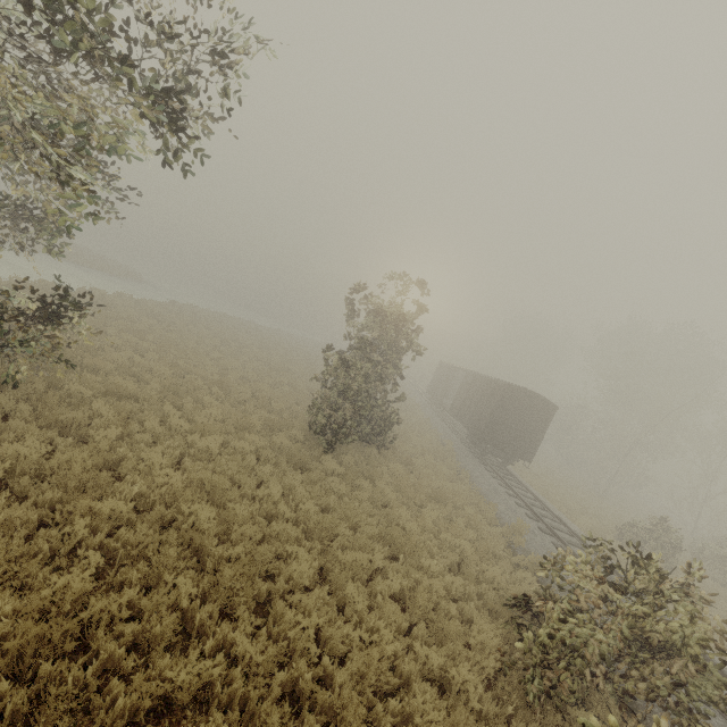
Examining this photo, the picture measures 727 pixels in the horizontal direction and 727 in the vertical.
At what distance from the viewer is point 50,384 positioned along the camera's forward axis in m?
9.30

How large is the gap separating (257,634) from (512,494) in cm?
1465

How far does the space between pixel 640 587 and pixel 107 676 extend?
7681mm

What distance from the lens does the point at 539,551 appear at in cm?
1210

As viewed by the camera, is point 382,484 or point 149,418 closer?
point 149,418

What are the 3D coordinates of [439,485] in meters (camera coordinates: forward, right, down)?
(14.59, 3.03, 4.90)

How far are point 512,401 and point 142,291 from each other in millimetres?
34603

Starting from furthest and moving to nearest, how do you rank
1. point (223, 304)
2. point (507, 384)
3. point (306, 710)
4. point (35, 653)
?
point (223, 304) > point (507, 384) > point (306, 710) > point (35, 653)

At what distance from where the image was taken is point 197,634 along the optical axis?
5.08 meters

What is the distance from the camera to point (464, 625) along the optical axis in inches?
289

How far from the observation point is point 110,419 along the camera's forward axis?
28.4 ft

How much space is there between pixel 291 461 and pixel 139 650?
678cm

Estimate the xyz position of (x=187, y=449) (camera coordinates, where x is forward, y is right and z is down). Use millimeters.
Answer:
(9586, -4628, 2262)

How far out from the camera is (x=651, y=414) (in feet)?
91.1

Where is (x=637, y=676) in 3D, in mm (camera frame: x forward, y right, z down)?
(5973, 4507, 5142)

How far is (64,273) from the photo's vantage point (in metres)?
27.7

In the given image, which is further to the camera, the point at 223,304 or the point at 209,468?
the point at 223,304

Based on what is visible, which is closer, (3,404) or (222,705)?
(222,705)

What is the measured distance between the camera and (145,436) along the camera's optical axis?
8.92 m

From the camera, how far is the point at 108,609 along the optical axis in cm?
446

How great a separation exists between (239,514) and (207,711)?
3.43 m

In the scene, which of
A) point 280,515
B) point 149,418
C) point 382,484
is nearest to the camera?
point 280,515

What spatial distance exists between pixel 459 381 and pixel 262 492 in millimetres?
33537
